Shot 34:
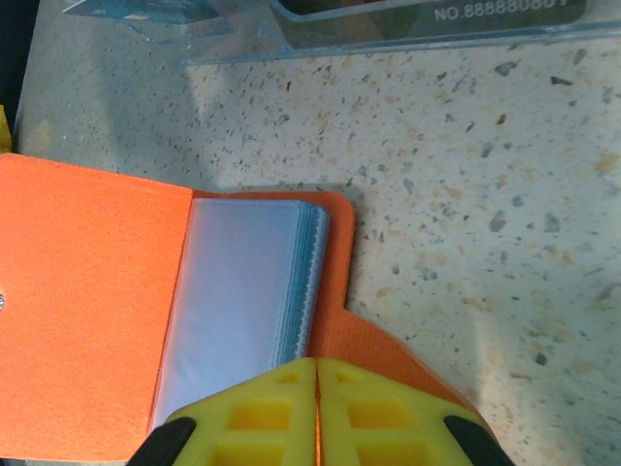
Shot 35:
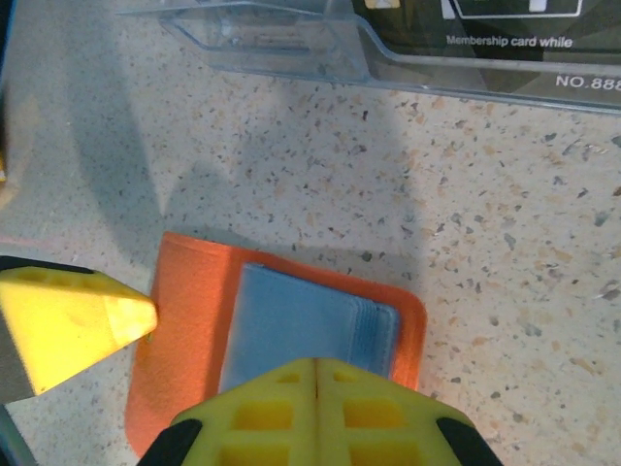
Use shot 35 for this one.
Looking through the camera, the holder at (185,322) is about 16.8 centimeters away.
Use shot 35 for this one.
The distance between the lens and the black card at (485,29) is 9.0 centimeters.
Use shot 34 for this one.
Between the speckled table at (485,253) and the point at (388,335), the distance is 3.0 centimeters.
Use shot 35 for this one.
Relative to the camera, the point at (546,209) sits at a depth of 9.3 centimeters.
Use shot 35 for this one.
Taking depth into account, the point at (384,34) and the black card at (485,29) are 2.9 centimeters apart.
